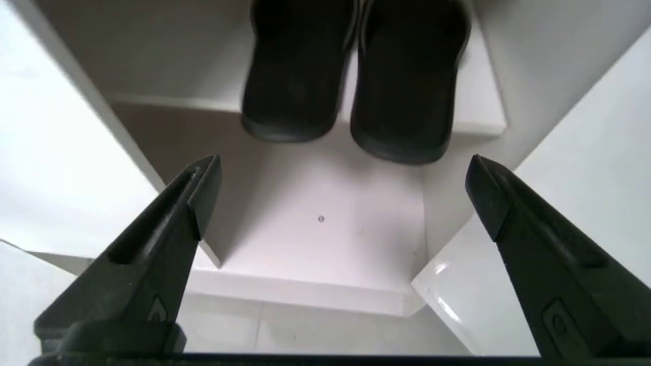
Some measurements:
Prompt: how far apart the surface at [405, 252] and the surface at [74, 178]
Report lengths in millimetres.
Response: 319

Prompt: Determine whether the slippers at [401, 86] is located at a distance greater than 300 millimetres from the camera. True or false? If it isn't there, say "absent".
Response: false

